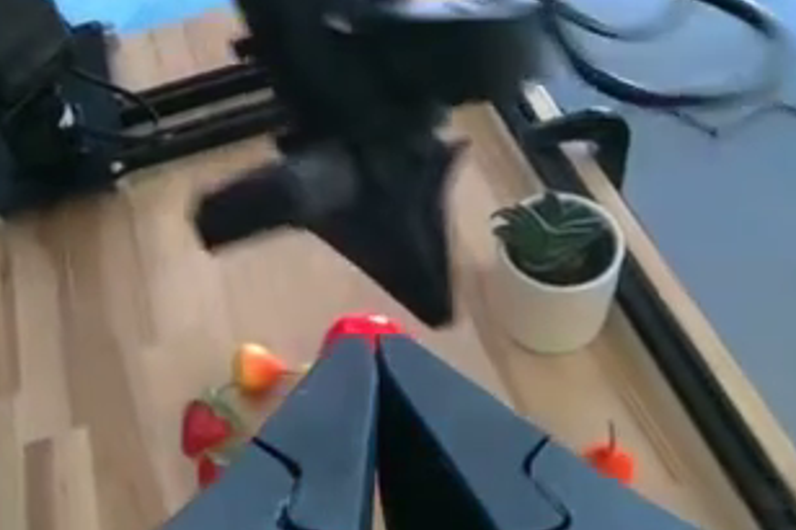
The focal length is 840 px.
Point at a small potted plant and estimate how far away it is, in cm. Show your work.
Position in the image: (559, 236)
Opposite edges: (554, 353), (561, 195)
Size in the image = sqrt((561 - 554)**2 + (353 - 195)**2) = 158 px
Physical size ~ 10.0 cm
Depth = focal length * physical size / size in the image = 840 * 10.0 / 158 = 53.2 cm
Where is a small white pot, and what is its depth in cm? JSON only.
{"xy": [554, 319], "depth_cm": 51.1}
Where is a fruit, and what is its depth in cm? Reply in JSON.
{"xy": [262, 371], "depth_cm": 54.0}
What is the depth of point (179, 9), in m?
2.293
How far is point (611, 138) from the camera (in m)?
0.628
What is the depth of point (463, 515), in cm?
6.7
